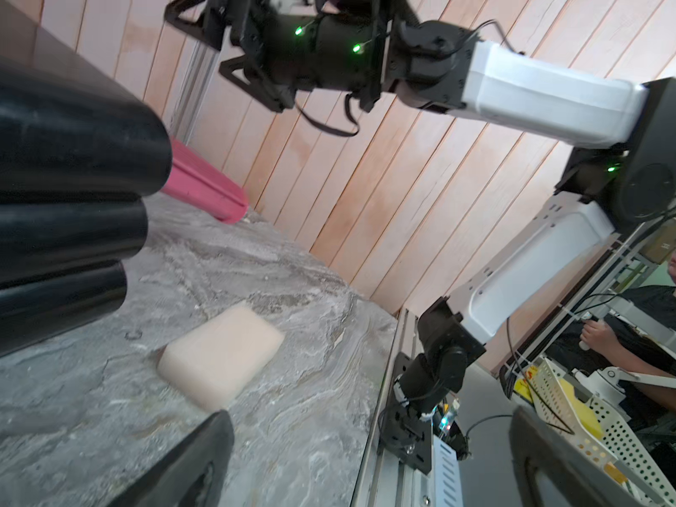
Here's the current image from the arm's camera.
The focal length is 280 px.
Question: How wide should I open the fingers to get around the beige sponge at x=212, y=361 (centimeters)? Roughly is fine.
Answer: 7 cm

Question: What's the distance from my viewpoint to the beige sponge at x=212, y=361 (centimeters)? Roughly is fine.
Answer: 26 cm

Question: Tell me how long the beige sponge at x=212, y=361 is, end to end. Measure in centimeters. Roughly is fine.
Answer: 11 cm

